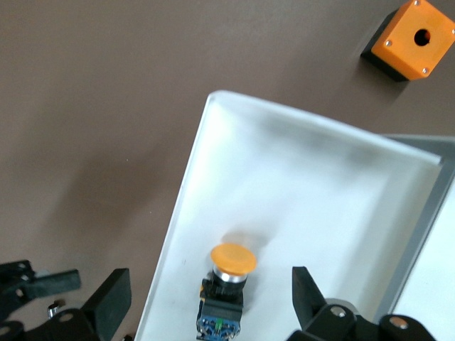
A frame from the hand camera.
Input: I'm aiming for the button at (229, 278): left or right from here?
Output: Right
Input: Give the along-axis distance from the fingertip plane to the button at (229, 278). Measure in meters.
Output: Roughly 0.050 meters
